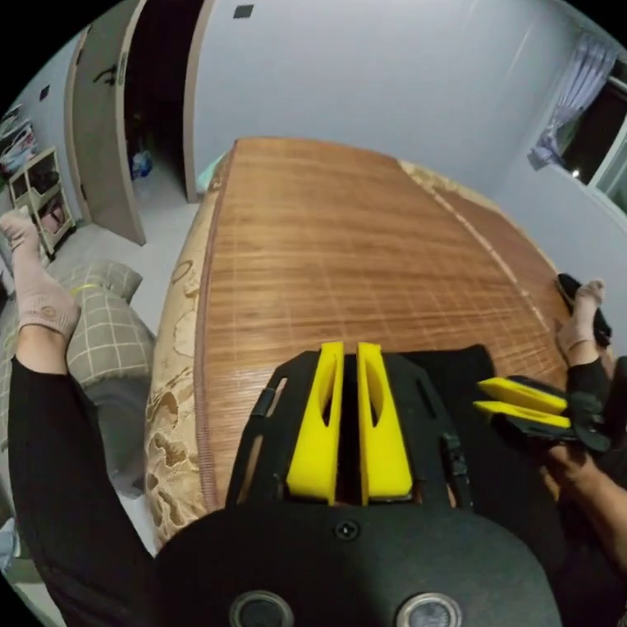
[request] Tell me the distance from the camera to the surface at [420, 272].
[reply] ~20.6 inches.
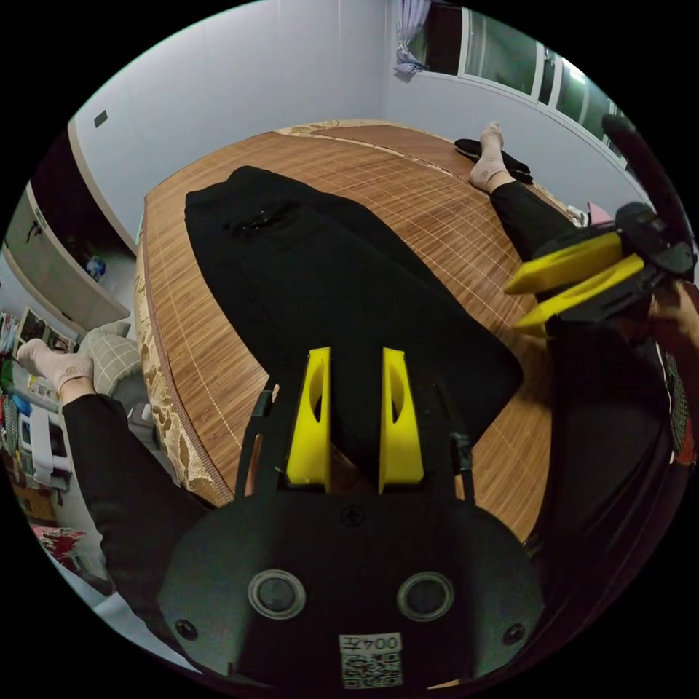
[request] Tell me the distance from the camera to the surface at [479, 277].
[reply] ~12.6 inches.
